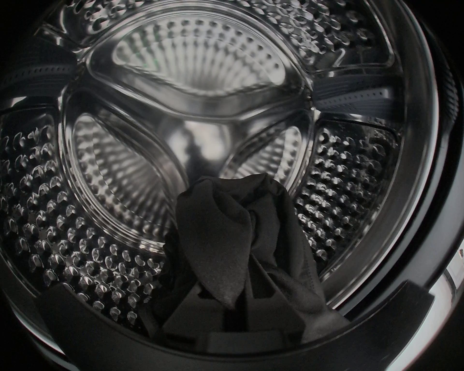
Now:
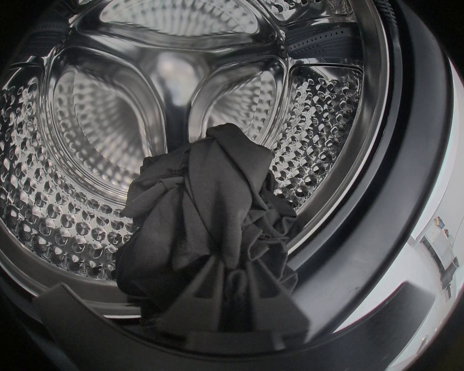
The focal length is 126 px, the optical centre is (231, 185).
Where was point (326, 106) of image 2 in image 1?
[351, 167]
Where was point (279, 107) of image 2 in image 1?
[301, 162]
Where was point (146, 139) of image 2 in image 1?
[169, 203]
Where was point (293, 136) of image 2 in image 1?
[314, 194]
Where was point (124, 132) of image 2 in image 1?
[146, 193]
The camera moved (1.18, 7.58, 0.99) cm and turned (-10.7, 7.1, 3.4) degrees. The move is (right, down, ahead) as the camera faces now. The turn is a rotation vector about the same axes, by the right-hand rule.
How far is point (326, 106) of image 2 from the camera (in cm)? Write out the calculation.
Same point in image 1: (351, 167)
Lens distortion: too large to triangulate
Estimated depth ~ 18.8 cm
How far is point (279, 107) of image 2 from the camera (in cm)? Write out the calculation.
Same point in image 1: (301, 162)
Lens distortion: too large to triangulate
Estimated depth ~ 27.0 cm
